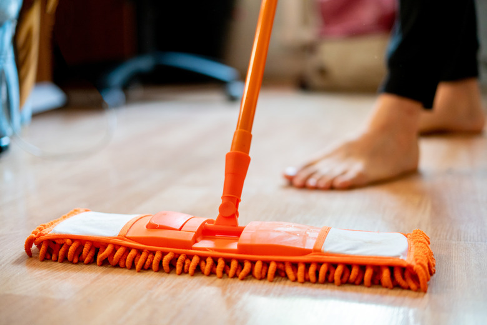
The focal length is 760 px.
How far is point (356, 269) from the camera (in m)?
0.713
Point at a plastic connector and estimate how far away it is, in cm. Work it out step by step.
Position in the image: (232, 187)
Endpoints: (225, 225), (239, 151)
Apparent size = √((239 - 225)² + (225 - 151)²) = 75 px
True size ≈ 8.0 cm
Depth = focal length · true size / apparent size = 760 · 8.0 / 75 = 81.1 cm
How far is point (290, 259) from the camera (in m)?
0.730
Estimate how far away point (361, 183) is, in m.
1.058
